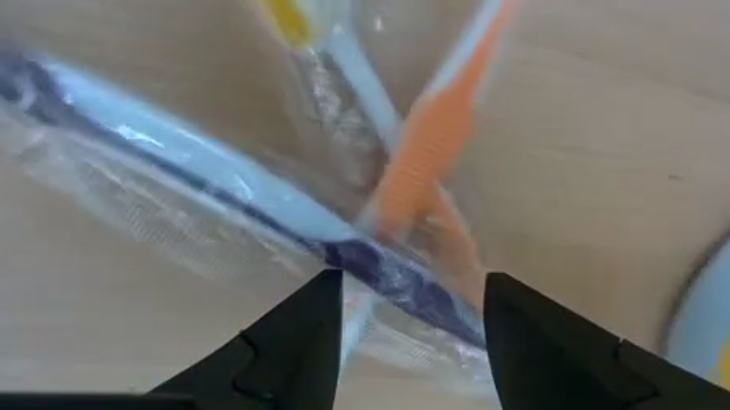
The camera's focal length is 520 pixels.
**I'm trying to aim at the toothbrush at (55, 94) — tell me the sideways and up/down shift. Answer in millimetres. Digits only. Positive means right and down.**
(-66, -41)

